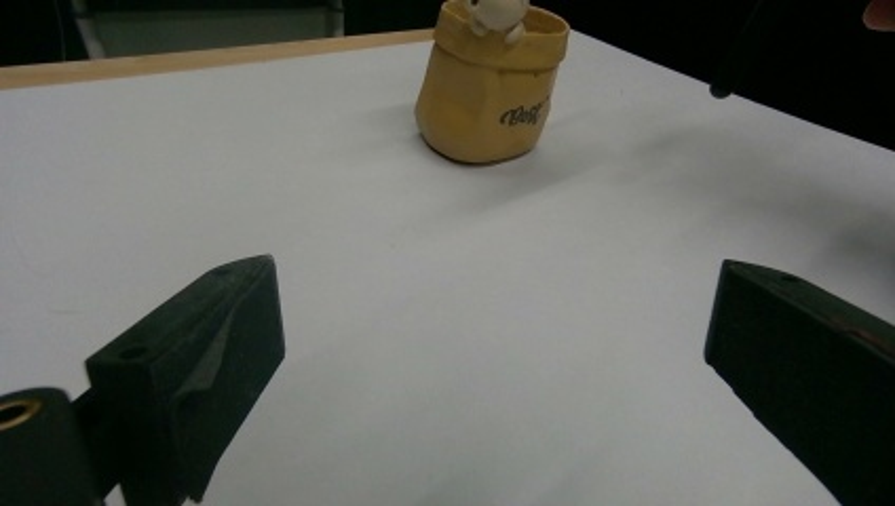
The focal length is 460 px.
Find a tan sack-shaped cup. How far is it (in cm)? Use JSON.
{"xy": [482, 102], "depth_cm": 25.4}
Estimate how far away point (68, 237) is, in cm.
19.1
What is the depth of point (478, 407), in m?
0.16
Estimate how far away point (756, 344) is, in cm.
8.1
